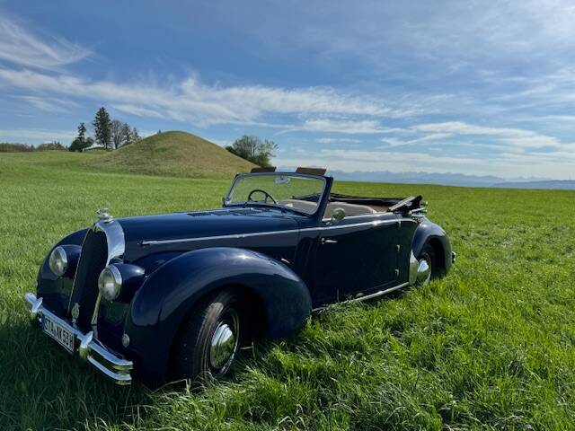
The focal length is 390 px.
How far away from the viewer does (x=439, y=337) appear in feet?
11.0

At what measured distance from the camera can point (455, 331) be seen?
3.55 meters

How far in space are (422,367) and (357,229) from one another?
148 centimetres

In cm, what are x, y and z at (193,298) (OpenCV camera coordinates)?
(-59, 52, 245)

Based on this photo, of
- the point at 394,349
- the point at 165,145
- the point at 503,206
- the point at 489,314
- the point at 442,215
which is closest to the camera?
the point at 394,349

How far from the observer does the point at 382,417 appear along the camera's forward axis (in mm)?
2342

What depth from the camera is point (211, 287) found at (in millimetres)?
2533

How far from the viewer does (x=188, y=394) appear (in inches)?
94.0

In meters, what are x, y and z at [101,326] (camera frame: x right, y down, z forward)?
(-1.26, 0.75, 2.65)

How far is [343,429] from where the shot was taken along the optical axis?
2215mm

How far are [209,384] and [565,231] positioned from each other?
12.5 metres

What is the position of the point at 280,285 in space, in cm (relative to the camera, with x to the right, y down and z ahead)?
(-5, 53, 295)

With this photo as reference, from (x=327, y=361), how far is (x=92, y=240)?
2.01 m

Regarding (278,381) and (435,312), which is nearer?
(278,381)

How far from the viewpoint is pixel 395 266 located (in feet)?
14.9

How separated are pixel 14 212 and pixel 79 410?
10891 millimetres

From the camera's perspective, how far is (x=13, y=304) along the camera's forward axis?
3871 mm

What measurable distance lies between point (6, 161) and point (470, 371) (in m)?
56.6

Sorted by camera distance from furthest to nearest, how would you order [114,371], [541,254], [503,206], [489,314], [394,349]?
[503,206] > [541,254] > [489,314] > [394,349] > [114,371]

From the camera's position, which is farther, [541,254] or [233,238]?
[541,254]

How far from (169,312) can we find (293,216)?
1609mm

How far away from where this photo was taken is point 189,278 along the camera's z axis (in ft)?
8.08
